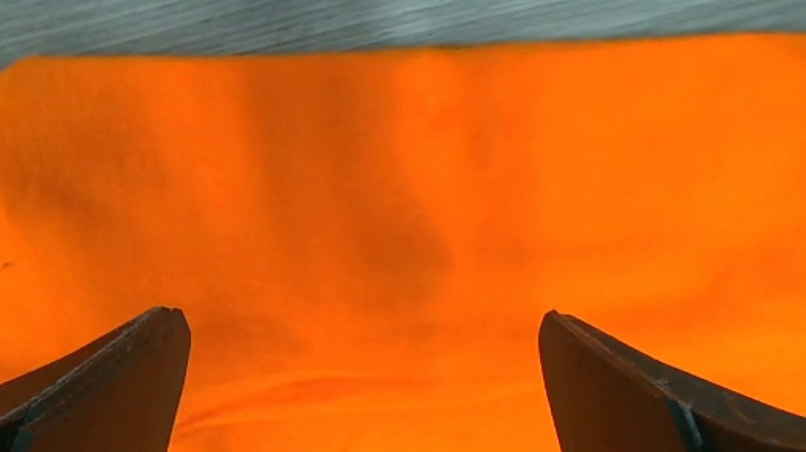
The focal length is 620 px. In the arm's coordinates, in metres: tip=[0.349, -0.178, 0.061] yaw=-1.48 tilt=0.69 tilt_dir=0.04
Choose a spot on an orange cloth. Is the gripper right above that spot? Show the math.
Orange cloth: at (363, 224)
Spot straight below the gripper: (357, 282)
Gap right in the picture: about 0.002 m
Gap up in the picture: about 0.019 m
Picture right, in the arm's axes = (cos(yaw), sin(yaw)) = (cos(-1.48), sin(-1.48)) = (0.091, -0.996)
Picture up, in the arm's axes = (-sin(yaw), cos(yaw)) = (0.996, 0.091)
Move = gap right * picture right + gap up * picture up = 0.002 * (0.091, -0.996) + 0.019 * (0.996, 0.091) = (0.019, 0.000) m
Target = tip + move = (0.349, -0.178) + (0.019, 0.000) = (0.368, -0.178) m
Distance to move = sqrt(0.019^2 + 0.000^2) = 0.019 m
Lined up (within 0.02 m)? 0.019 < 0.02, so yes
